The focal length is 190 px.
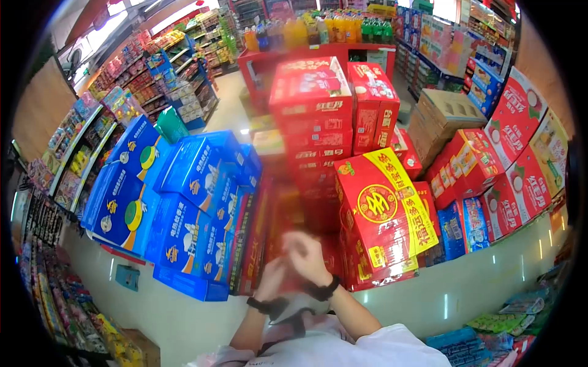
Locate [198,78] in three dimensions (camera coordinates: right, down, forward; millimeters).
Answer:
(-1465, -1622, 2300)

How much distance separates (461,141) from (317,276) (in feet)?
2.682

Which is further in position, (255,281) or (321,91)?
(255,281)

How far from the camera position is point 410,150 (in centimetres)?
96.3

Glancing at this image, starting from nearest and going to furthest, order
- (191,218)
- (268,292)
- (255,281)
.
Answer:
(191,218) < (268,292) < (255,281)

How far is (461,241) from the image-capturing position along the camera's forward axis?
0.602 metres

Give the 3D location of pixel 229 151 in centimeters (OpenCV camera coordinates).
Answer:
(-15.3, -7.6, 42.1)

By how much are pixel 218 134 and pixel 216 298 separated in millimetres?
372

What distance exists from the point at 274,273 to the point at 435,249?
914mm

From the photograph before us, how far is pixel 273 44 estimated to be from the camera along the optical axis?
4.760ft

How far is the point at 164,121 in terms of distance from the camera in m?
0.382

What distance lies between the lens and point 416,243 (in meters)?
0.385

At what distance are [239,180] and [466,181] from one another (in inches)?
38.07

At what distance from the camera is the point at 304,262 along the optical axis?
368 millimetres

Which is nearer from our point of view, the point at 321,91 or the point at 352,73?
the point at 321,91

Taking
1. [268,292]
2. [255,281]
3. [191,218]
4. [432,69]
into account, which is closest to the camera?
[191,218]

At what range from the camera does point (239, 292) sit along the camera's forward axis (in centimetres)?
41.5

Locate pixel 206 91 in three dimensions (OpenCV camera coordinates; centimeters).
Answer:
(-141.8, -149.5, 254.1)

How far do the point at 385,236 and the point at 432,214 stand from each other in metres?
0.626

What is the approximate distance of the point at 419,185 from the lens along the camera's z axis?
913mm

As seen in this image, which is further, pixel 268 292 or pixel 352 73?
pixel 352 73

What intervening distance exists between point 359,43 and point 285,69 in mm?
1487

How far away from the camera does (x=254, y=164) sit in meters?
0.534
